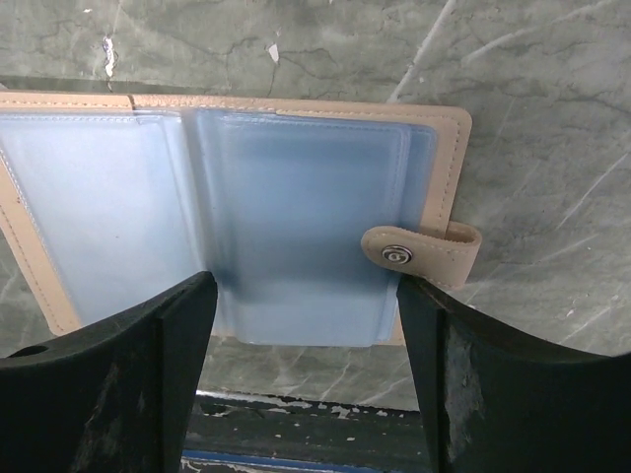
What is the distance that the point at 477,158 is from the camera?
125mm

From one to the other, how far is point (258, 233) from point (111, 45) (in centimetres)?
7.2

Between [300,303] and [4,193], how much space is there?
115mm

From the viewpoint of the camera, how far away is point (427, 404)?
0.113 m

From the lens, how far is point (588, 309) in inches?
6.32

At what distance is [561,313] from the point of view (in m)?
0.162

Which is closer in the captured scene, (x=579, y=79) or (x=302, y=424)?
(x=579, y=79)

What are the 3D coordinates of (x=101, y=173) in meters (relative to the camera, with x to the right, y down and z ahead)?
(-0.076, -0.020, 0.131)

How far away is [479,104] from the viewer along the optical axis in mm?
116

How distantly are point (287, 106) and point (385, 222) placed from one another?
0.170 feet

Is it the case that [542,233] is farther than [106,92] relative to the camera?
Yes

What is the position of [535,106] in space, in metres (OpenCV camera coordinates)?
(0.064, -0.038, 0.116)

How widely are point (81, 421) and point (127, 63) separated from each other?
0.096 meters

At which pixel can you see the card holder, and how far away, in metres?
(296, 187), 0.131 metres

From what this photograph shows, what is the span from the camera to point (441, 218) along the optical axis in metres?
0.136

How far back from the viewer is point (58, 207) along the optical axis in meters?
0.139

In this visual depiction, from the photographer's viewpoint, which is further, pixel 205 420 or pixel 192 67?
pixel 205 420

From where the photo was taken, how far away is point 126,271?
0.505ft
